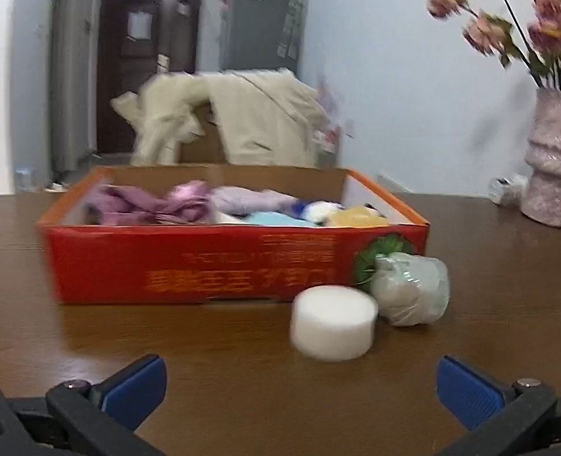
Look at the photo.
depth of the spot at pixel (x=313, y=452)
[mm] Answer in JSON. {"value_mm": 207}
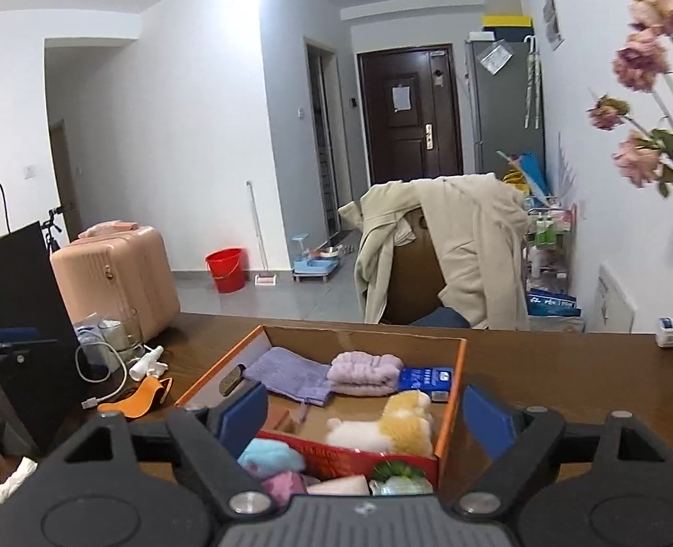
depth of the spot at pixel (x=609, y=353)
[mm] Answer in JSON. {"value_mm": 512}
